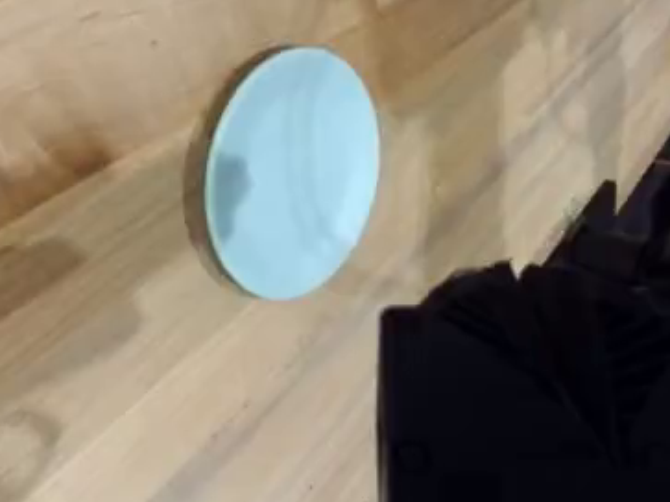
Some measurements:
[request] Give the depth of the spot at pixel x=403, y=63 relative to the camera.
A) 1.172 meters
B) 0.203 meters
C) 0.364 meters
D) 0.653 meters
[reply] C
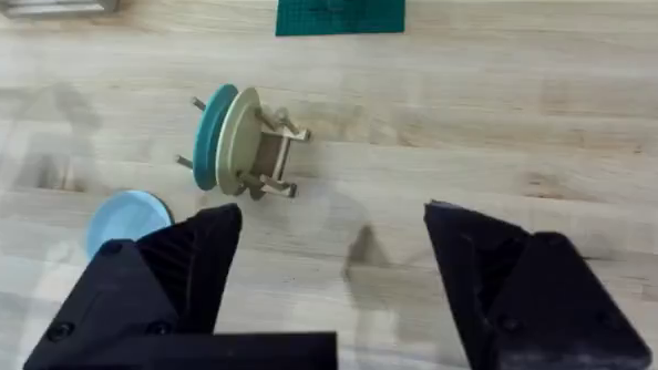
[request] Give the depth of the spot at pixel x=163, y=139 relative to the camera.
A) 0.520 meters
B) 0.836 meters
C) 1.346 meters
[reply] A
